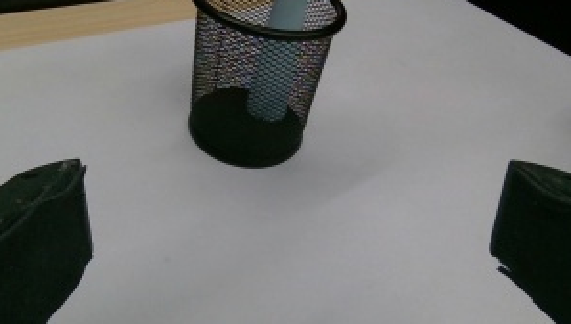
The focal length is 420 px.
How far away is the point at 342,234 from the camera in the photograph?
0.25 meters

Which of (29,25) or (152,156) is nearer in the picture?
(152,156)

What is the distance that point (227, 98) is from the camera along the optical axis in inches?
9.68

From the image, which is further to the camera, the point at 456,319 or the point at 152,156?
the point at 152,156

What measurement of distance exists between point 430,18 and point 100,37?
0.39m

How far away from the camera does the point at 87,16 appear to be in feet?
1.36

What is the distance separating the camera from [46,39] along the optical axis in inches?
14.66

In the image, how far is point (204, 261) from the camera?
8.66 inches

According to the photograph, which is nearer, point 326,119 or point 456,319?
point 456,319

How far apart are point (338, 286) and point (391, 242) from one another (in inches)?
2.02

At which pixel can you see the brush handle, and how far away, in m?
[290,6], 0.255 m

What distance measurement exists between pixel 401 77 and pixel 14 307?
392mm

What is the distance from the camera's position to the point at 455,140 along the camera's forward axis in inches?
13.82

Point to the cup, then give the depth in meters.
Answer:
(263,68), 0.227 meters

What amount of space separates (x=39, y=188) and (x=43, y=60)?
0.30 m

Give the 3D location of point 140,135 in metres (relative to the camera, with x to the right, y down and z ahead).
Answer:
(-0.099, -0.018, 0.279)

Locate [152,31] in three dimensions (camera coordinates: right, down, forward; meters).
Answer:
(-0.122, -0.119, 0.378)

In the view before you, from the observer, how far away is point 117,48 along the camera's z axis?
0.35 metres

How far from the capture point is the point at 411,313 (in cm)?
22.5
